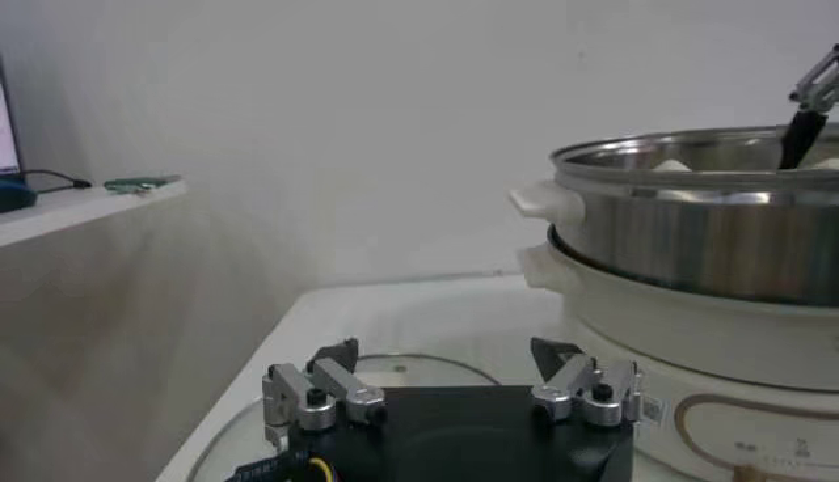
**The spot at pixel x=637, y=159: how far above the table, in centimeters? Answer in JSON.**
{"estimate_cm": 20.1}

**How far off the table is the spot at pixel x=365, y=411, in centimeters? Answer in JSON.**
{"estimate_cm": 18.4}

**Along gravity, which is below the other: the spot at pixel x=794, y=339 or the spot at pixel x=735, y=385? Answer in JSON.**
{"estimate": "spot at pixel x=735, y=385"}

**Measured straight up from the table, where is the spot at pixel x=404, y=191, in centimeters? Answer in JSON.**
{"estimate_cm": 15.0}

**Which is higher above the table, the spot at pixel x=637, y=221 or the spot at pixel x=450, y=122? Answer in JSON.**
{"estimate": "spot at pixel x=450, y=122"}

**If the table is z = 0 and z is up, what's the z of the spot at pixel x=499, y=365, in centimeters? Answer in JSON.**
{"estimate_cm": 0.0}

